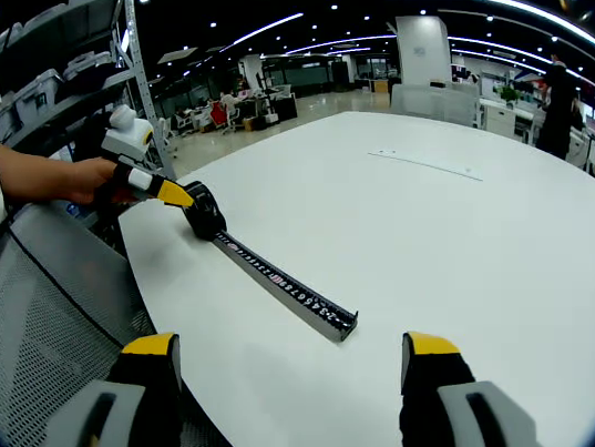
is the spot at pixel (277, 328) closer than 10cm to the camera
no
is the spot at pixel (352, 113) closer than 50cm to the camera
no
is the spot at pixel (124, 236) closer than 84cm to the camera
yes
